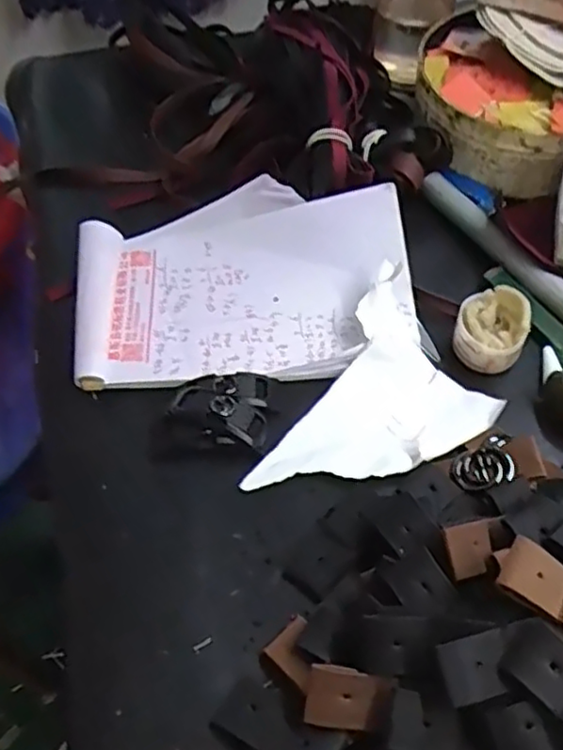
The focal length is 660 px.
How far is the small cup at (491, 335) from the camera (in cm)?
41.9
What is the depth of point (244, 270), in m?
0.42
